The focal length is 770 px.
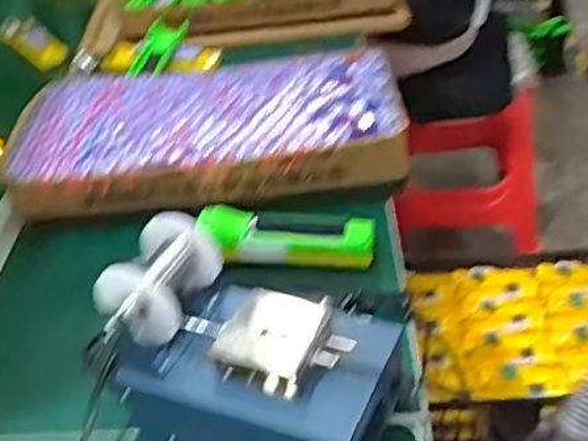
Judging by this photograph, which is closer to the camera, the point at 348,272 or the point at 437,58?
the point at 348,272

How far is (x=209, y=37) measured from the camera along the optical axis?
3.928ft

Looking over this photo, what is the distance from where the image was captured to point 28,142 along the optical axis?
842 mm

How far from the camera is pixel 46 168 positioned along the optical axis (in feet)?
2.586

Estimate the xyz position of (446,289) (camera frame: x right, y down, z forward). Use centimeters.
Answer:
(32.2, 14.5, 161.6)

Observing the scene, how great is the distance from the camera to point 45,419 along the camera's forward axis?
897 millimetres

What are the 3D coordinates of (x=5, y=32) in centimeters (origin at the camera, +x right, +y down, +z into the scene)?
(-49.3, -32.2, 132.1)

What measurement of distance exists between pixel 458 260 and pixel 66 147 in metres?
1.258

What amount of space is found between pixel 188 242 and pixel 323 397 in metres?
0.157

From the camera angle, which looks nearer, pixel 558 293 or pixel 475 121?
pixel 558 293

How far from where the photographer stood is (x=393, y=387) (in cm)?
56.8

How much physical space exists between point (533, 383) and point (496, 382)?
6.5cm

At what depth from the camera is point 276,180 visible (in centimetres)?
79.6

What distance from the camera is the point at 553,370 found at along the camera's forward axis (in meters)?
1.410

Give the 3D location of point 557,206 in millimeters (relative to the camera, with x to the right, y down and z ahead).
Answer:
(738, -38, 2160)

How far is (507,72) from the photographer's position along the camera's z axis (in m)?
1.778

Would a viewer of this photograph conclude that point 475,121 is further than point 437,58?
Yes

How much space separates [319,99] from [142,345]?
16.88 inches

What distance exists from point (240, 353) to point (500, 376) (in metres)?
1.003

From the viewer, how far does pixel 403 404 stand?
0.578m

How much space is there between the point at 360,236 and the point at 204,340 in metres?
0.222

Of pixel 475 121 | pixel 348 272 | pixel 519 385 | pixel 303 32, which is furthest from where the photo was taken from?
pixel 475 121

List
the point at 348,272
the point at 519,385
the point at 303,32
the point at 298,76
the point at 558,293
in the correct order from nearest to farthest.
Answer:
the point at 348,272 → the point at 298,76 → the point at 303,32 → the point at 519,385 → the point at 558,293
